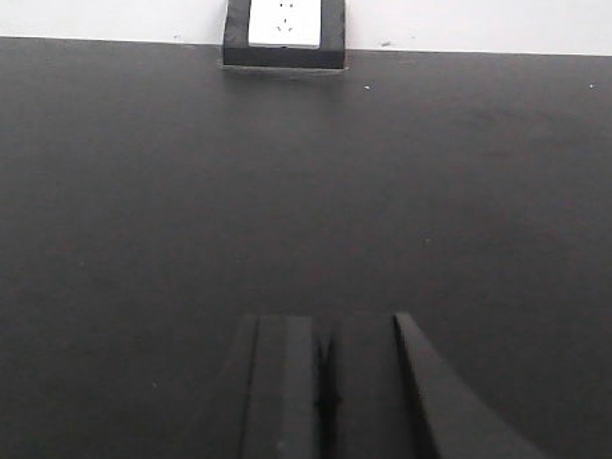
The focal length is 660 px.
What depth does the camera see the spot at pixel column 321, row 43 at? A rough figure will do. Write numbers in words.
=> seventy-seven centimetres
Say whether the can is located less than 40 centimetres from the camera that shot this. Yes or no?
=> can't see any can
Okay, the wall socket versus the spot at pixel column 327, row 286: which one's closer to the camera?
=> the spot at pixel column 327, row 286
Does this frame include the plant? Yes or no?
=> no
How far is it from the spot at pixel column 377, row 221 over to the spot at pixel column 315, row 182? A rough figure will do. Write numbers in words.
=> seven centimetres
